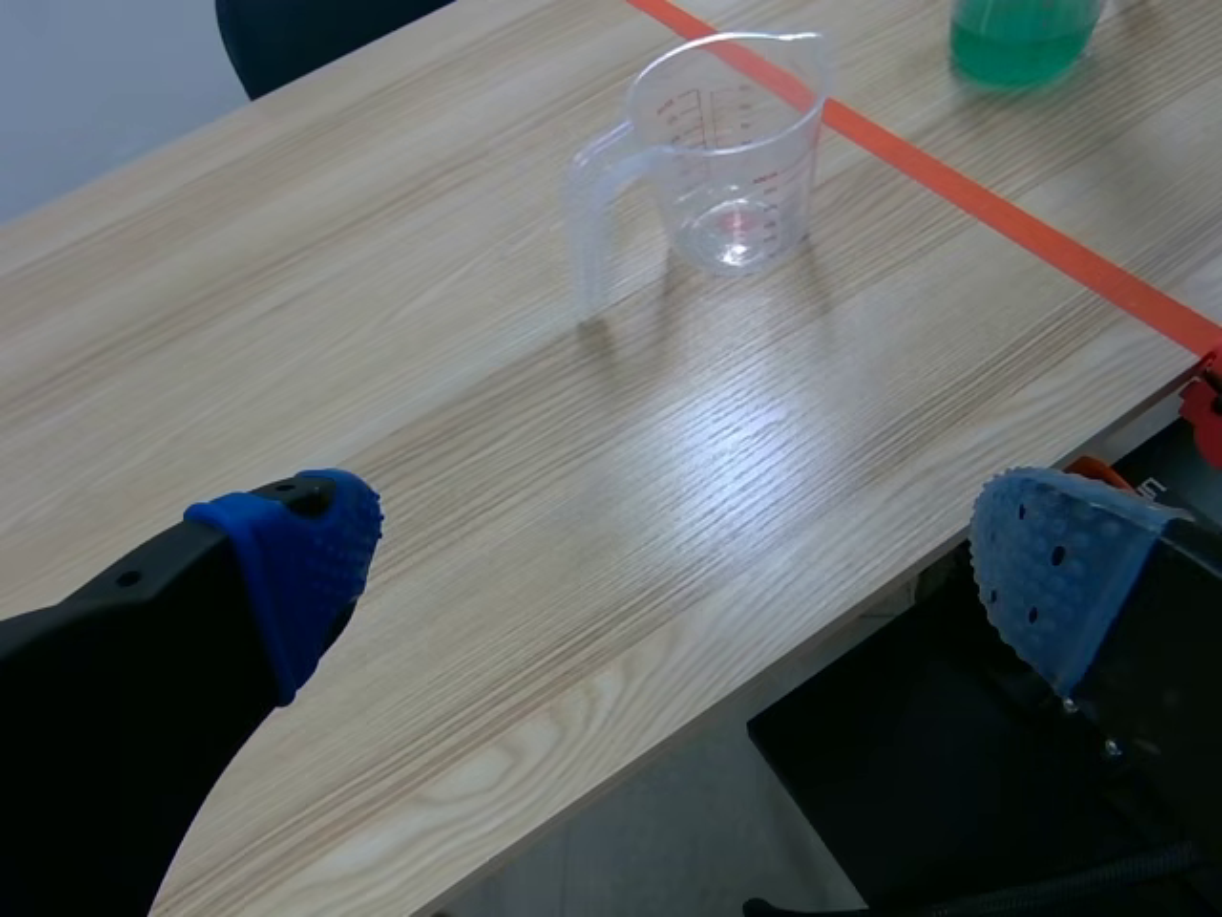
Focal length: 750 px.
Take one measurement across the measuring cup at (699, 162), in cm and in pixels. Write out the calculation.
True size ~ 11.6 cm
Opposite edges: (567, 198), (818, 131)
Size in the image = sqrt((818 - 567)**2 + (198 - 131)**2) = 260 px
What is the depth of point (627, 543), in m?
0.321
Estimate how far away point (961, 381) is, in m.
0.333
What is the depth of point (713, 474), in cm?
33.1
